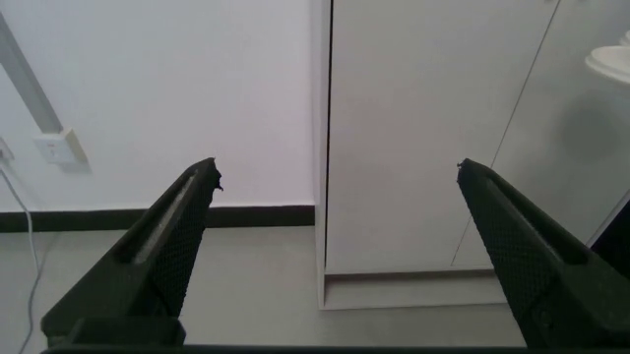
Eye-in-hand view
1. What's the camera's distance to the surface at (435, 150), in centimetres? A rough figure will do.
37 cm
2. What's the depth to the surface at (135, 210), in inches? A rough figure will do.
26 in
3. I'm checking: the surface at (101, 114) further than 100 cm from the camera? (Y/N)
N
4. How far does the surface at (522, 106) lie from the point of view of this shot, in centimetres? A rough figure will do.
34 cm
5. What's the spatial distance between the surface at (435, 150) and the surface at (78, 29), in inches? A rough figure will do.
21 in
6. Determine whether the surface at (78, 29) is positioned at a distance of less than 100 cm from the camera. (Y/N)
Y
